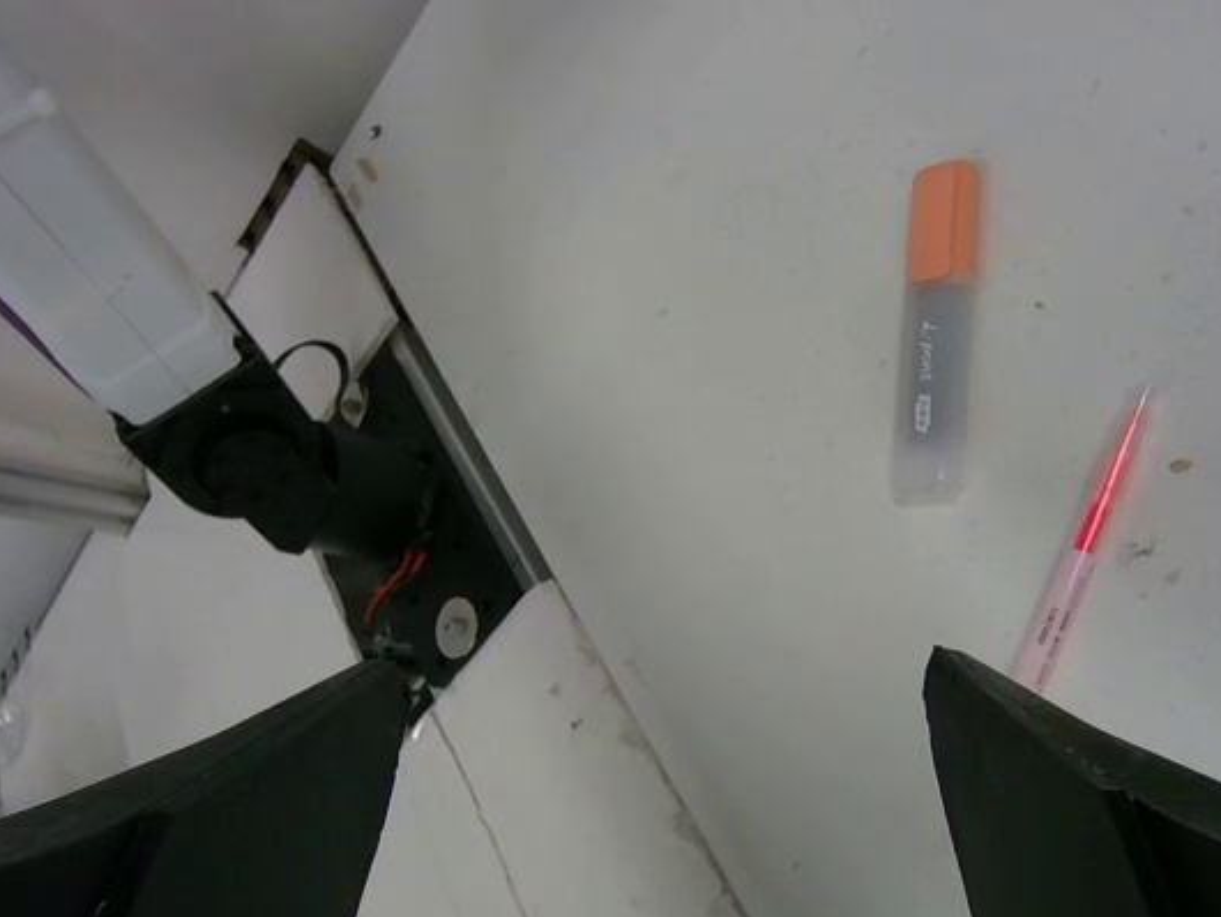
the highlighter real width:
24 millimetres
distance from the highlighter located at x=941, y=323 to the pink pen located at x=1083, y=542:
88 millimetres
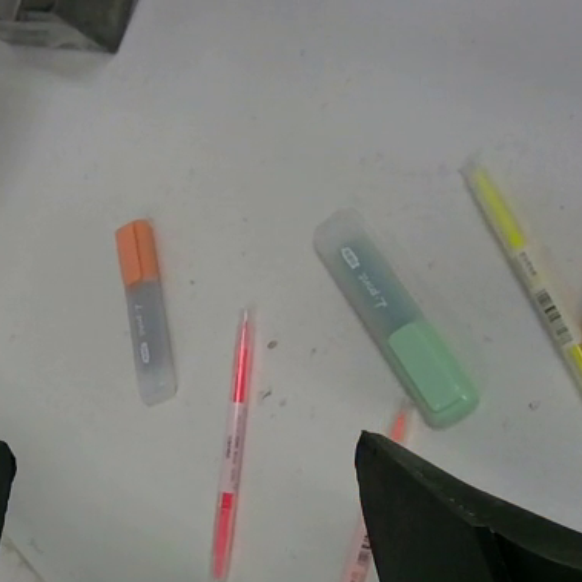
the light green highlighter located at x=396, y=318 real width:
26 millimetres
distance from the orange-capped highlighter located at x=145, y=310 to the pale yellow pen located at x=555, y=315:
218 millimetres
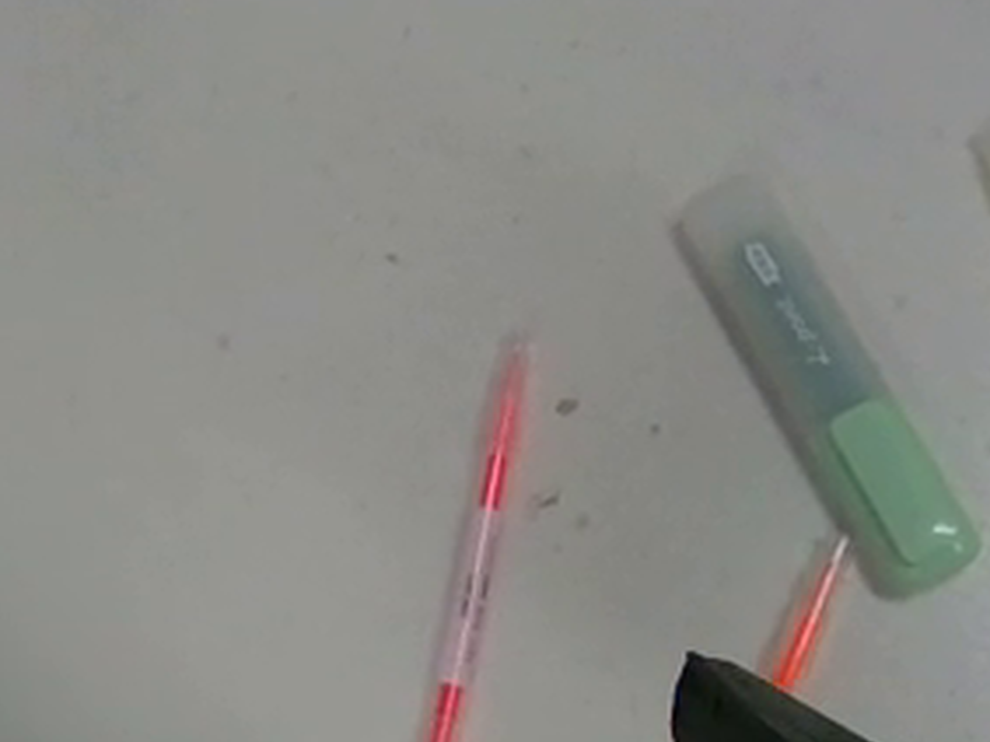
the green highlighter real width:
27 millimetres
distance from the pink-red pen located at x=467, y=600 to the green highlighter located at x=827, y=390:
106 millimetres
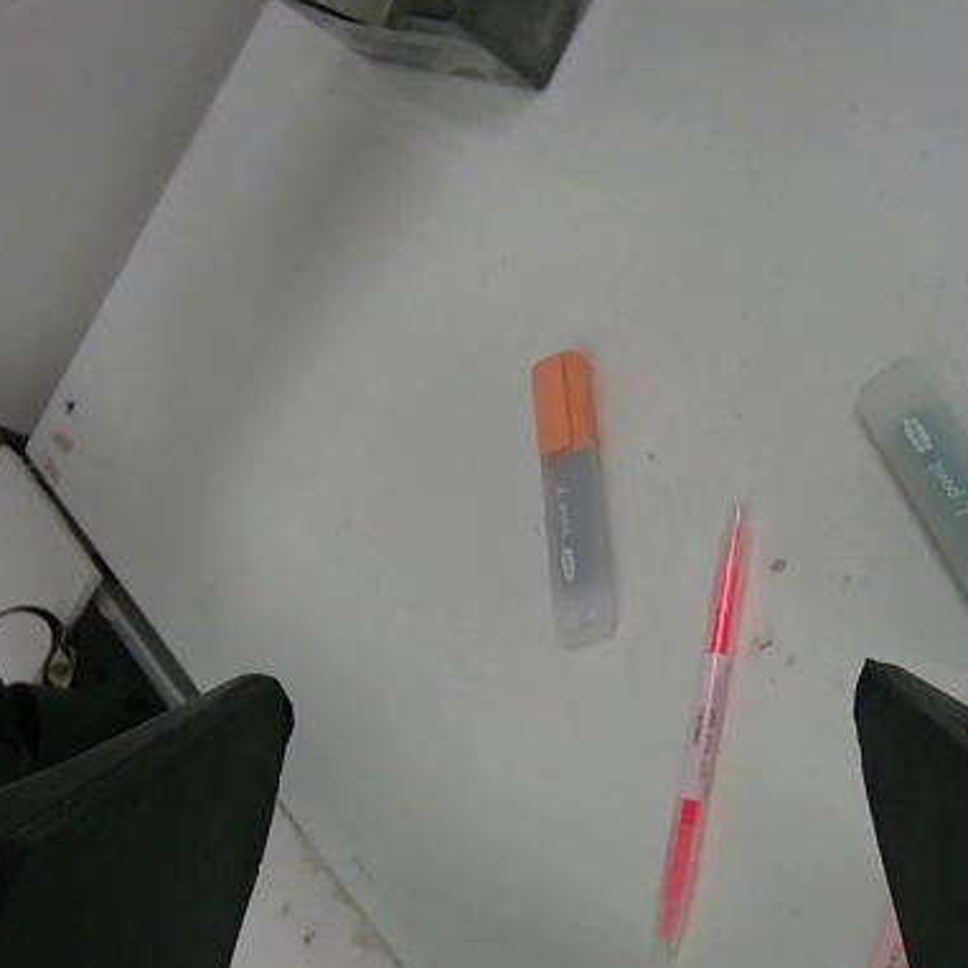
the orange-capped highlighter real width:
23 millimetres
